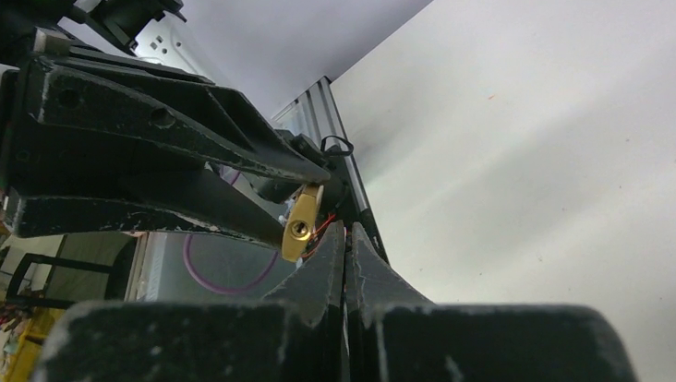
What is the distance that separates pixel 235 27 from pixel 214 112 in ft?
1.814

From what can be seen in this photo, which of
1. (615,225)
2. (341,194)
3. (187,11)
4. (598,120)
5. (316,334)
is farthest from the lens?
(187,11)

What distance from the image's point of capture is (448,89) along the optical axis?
0.547 meters

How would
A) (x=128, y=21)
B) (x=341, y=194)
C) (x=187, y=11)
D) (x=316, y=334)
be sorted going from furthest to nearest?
(x=187, y=11)
(x=341, y=194)
(x=128, y=21)
(x=316, y=334)

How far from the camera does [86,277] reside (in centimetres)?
147.8

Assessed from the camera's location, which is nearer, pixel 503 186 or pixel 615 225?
pixel 615 225

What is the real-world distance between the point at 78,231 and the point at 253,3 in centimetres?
59.3

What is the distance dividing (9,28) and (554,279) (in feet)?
1.368

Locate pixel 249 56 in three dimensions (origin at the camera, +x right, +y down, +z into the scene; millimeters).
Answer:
(-161, -246, 730)

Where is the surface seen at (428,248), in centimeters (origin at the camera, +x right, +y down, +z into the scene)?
(10.1, 6.4, 44.2)

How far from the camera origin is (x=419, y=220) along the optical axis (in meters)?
0.468

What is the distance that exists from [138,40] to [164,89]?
1.115 feet

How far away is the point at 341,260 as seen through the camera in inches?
4.08

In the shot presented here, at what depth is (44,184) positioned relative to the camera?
166 millimetres

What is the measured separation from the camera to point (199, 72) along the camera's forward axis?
1.558 feet

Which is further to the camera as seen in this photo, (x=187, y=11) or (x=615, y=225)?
(x=187, y=11)

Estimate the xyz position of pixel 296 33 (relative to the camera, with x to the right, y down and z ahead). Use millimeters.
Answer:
(-73, -284, 716)

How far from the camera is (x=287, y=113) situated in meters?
0.795

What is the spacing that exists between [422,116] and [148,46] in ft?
1.167

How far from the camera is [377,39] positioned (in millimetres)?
750

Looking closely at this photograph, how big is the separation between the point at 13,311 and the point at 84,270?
7.006ft

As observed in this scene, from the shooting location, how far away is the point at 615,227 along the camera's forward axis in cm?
33.2

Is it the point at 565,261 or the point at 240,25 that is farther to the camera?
the point at 240,25
